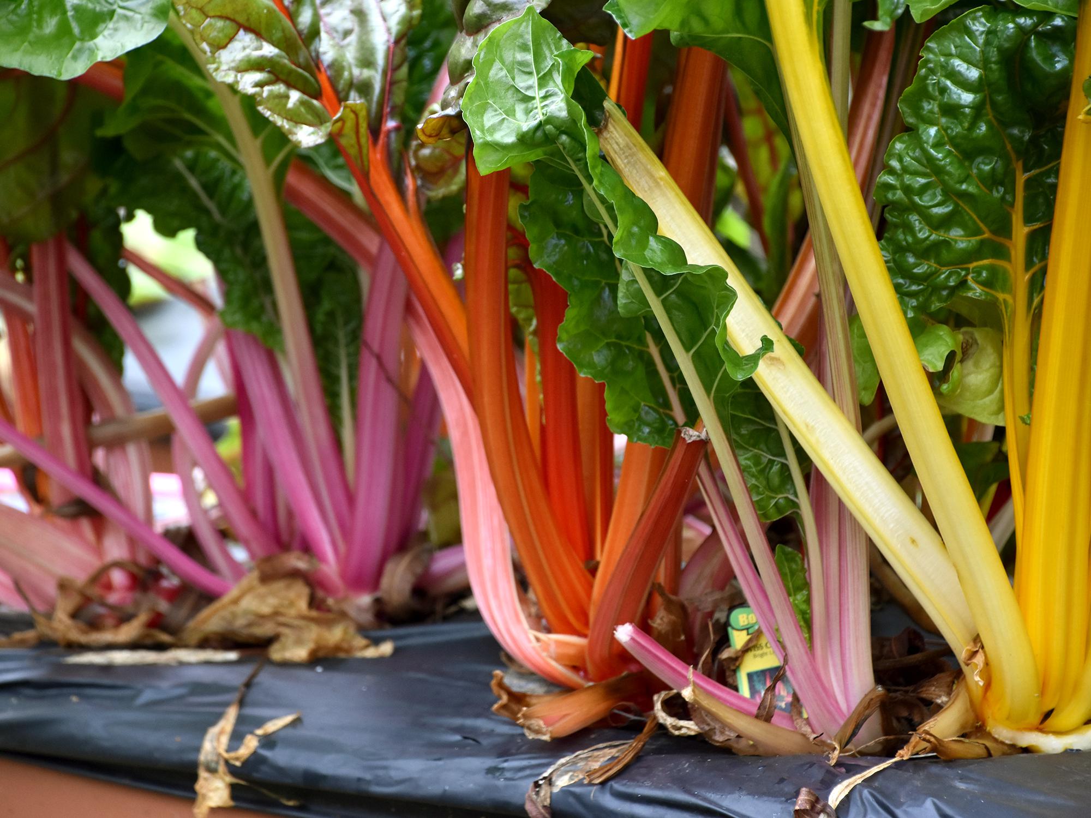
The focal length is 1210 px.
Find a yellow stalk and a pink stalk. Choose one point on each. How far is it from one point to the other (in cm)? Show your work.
Yellow stalk: pixel (804, 399), depth ~ 40.5 cm
Pink stalk: pixel (483, 515), depth ~ 54.2 cm
Gap in the image plane ~ 12.5 cm
Depth gap = 54.2 - 40.5 = 13.7 cm
Distance = sqrt(gap in the image plane**2 + depth gap**2) = sqrt(12.5**2 + 13.7**2) = 18.5 cm
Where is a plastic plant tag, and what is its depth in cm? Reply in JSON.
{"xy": [755, 659], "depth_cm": 45.9}
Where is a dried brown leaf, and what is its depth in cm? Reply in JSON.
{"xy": [279, 616], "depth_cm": 61.5}
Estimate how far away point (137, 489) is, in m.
0.722
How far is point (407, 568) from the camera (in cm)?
64.9
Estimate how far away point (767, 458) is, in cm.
43.5
